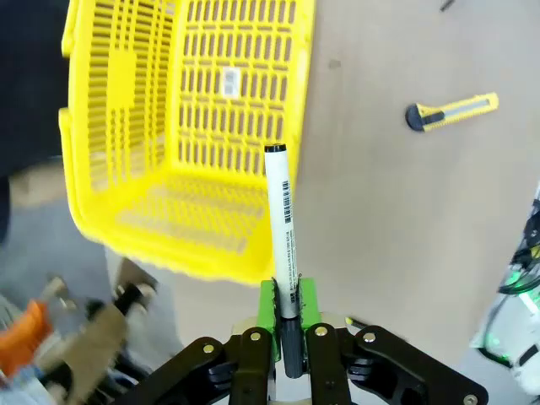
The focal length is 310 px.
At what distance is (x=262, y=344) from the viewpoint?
9.8 centimetres

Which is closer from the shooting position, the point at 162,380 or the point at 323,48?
the point at 162,380

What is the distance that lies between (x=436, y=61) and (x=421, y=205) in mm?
206

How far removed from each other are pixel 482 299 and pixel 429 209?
0.214m

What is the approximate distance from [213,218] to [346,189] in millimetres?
191

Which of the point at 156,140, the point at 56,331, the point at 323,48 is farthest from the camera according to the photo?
the point at 56,331

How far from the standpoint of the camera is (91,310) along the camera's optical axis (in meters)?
2.206

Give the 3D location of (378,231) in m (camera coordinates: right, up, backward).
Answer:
(0.164, -0.040, -0.435)

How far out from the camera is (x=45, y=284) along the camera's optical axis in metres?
2.328

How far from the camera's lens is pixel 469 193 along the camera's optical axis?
38.0 cm

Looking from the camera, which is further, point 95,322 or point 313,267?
point 95,322

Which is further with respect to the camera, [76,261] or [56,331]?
[56,331]

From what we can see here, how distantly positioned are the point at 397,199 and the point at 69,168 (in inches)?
16.92

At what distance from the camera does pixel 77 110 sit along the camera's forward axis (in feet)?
0.916

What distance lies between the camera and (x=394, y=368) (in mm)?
83

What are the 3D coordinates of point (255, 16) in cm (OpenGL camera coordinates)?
(-1.8, 25.7, -36.3)

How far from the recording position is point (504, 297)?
542 millimetres

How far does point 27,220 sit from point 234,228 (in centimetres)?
268.9

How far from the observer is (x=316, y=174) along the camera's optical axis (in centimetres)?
42.9

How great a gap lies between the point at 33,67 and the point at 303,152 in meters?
0.428

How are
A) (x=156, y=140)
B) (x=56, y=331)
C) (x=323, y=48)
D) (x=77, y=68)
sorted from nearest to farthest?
1. (x=77, y=68)
2. (x=323, y=48)
3. (x=156, y=140)
4. (x=56, y=331)

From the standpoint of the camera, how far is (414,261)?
436mm

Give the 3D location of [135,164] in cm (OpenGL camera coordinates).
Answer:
(-18.5, 5.6, -39.4)
